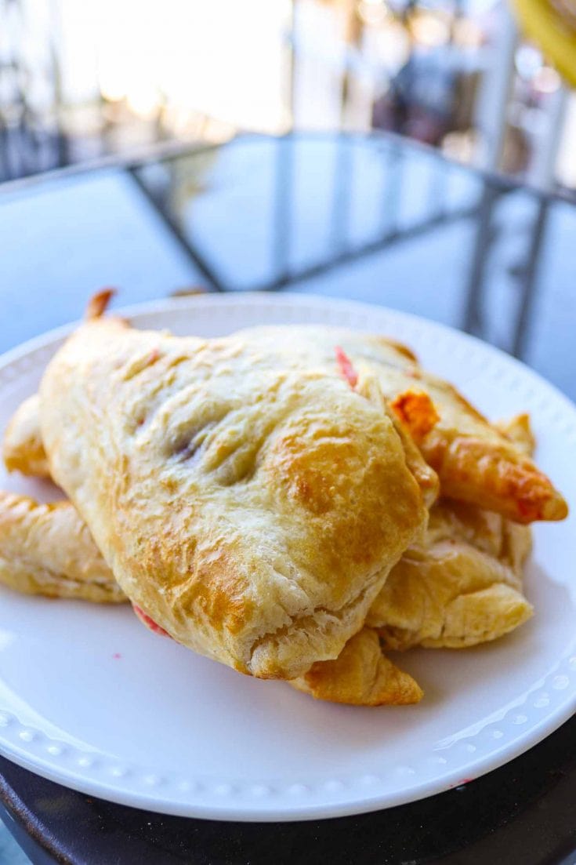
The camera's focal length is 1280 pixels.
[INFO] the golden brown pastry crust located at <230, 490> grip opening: 3.7 inches
